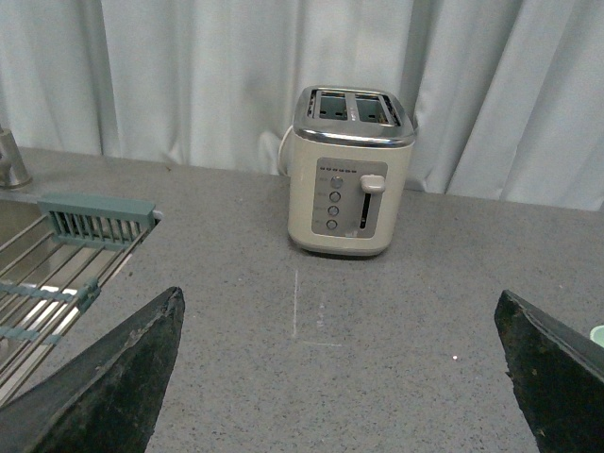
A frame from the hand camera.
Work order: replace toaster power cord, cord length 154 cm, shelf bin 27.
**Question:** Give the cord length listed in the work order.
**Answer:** The listed cord length is 154 cm.

**Question:** what depth is the cream toaster located at <351, 170> at
**Answer:** Roughly 449 millimetres from the viewpoint.

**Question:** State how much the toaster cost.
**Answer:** can't tell from the photo

**Question:** camera-to-point <463, 176> minus camera-to-point <94, 407>?
**Answer:** Depth difference is 632 millimetres.

**Question:** Compute the depth of point <91, 184> in camera coordinates.
**Answer:** Depth: 687 millimetres.

**Question:** Answer this for the image: point <229, 64> closer to the camera than point <104, 156>?
**Answer:** Yes

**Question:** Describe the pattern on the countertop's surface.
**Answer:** fine grey speckles

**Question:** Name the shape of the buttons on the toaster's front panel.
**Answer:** round

